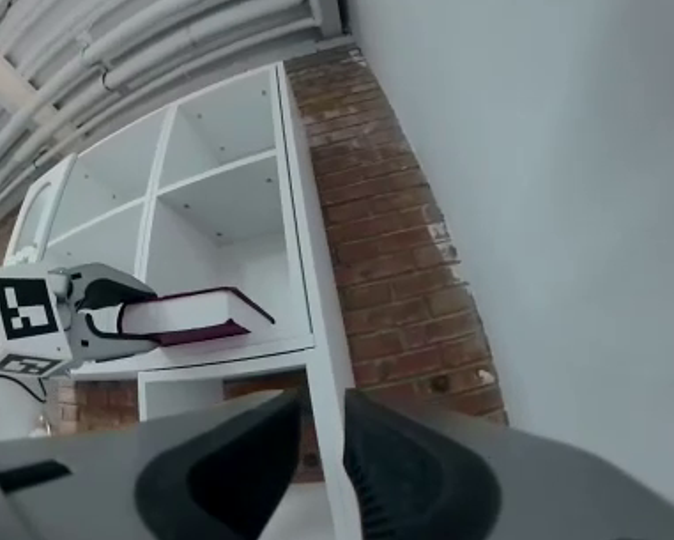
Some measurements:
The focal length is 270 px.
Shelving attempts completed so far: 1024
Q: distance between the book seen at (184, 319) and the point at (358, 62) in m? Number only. 1.202
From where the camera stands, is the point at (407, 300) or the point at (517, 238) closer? point at (517, 238)
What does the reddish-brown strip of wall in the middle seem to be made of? It seems to be made of bricks.
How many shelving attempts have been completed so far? 1024 attempts
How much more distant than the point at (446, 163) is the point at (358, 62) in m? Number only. 0.398
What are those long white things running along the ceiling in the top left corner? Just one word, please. Pipes
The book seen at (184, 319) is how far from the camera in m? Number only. 0.290
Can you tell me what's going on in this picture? A robot gripper with black-and-white markers holds a dark red book at a white cubby shelf, with another gripper's dark fingers in the foreground.
